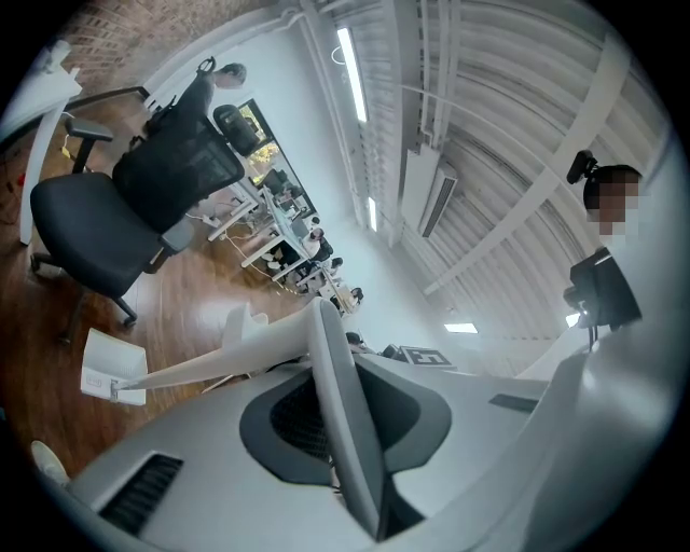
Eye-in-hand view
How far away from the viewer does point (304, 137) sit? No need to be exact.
2.82 metres
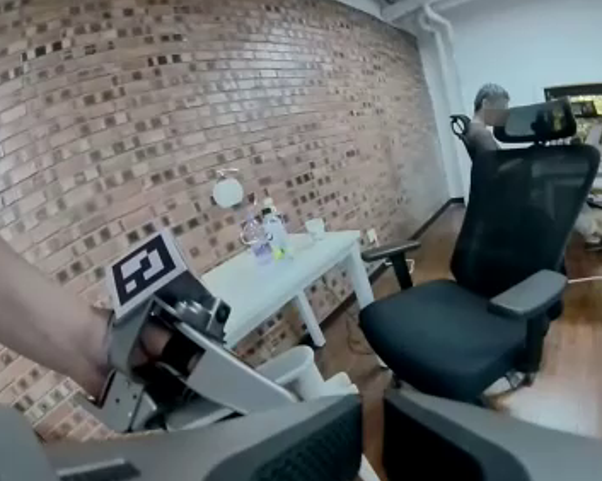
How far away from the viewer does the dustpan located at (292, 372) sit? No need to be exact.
0.19 metres
